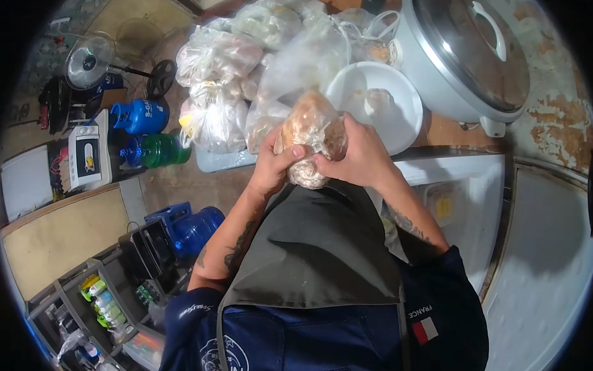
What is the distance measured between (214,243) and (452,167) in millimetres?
710

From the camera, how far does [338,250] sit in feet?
0.787

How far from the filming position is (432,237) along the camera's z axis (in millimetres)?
274

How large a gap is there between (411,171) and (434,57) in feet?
1.144

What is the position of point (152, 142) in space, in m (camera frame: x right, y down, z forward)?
(-1.028, -0.318, 1.117)

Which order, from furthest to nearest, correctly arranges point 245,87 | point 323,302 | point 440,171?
point 440,171 → point 245,87 → point 323,302

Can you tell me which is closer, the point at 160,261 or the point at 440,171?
the point at 440,171

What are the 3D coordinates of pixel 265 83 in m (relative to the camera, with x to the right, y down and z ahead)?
(-0.092, -0.299, 0.519)

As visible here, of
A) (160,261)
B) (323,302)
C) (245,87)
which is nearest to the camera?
(323,302)

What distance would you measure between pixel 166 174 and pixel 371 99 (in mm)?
1822

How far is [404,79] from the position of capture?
0.423 meters

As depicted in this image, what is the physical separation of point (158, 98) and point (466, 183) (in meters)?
2.366

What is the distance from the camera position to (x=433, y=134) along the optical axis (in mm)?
524

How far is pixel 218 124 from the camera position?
0.507 m

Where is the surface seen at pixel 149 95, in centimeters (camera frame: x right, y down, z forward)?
(-154.2, -95.3, 148.5)

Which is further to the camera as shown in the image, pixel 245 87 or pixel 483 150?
pixel 483 150

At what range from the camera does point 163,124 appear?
1534 millimetres

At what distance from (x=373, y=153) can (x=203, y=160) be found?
0.591 m

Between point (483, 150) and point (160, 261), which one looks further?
point (160, 261)

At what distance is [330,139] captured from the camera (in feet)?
1.000

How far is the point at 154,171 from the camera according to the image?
1639 millimetres

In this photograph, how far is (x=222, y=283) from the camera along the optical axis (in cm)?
29.1

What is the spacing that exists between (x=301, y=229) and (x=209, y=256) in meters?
0.176
